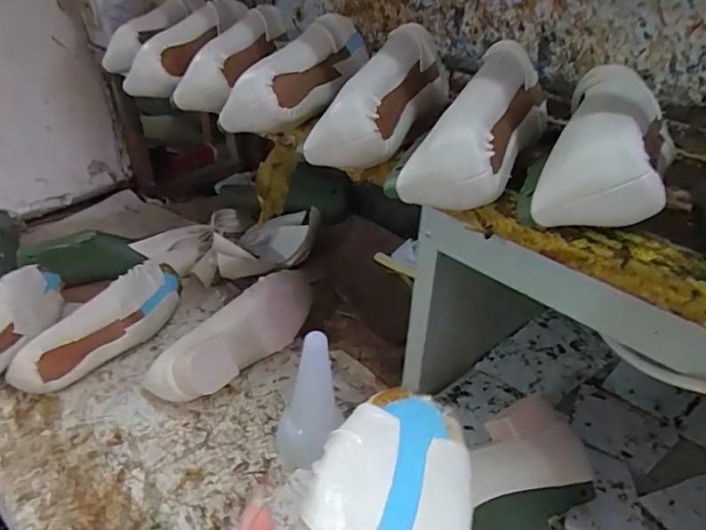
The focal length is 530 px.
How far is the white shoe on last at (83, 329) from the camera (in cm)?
63.2
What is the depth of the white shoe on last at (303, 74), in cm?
49.6
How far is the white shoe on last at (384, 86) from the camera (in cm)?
42.5
